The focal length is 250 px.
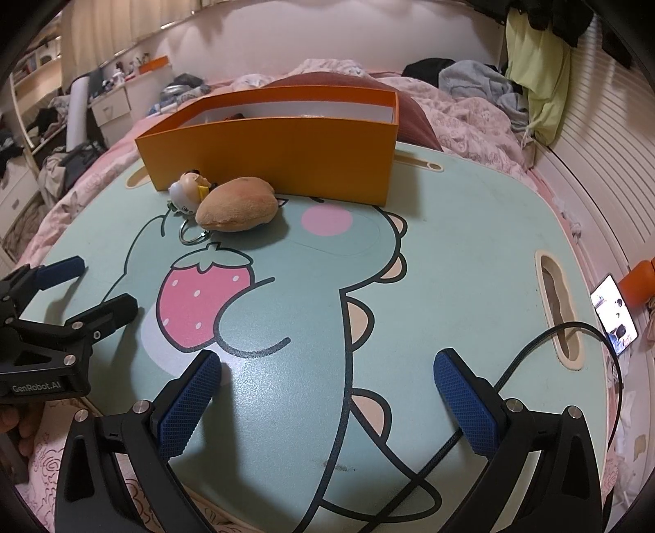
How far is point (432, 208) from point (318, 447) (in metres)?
0.182

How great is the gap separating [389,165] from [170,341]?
173 mm

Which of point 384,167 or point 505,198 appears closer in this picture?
point 384,167

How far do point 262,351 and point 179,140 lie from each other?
17.9 cm

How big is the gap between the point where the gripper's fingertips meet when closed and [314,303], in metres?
0.025

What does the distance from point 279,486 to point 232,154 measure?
0.207 m

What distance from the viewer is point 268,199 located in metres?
0.150

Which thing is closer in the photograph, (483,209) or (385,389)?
(385,389)

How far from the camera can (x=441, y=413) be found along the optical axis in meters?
0.096

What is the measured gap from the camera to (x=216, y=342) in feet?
0.389

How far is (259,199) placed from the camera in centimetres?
14.6

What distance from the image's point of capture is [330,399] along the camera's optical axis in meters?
0.102

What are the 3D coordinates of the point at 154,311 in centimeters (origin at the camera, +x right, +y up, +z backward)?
(-10.6, -2.0, -12.9)

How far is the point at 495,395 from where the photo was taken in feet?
0.216

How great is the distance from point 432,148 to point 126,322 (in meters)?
0.349

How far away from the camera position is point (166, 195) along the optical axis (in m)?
0.206

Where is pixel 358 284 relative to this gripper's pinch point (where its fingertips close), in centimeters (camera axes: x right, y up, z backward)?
(1.7, 3.4, -1.1)

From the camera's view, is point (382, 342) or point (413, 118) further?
point (413, 118)

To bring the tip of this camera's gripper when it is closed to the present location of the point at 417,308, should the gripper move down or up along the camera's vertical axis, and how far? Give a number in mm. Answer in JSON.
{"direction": "up", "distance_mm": 20}

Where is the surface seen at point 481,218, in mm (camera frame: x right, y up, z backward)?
(130, 51, -179)

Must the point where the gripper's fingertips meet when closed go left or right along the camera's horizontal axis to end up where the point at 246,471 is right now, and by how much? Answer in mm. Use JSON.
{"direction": "left", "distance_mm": 35}

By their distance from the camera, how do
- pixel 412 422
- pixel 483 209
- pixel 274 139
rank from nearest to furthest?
pixel 412 422 < pixel 274 139 < pixel 483 209

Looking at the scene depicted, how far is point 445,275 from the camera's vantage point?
0.472ft

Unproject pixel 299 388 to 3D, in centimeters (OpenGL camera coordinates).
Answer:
(-1.2, -4.9, -10.6)

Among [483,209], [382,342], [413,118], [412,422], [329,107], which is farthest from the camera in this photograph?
[413,118]

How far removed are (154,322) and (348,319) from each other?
4.52 inches

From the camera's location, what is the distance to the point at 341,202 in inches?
7.31
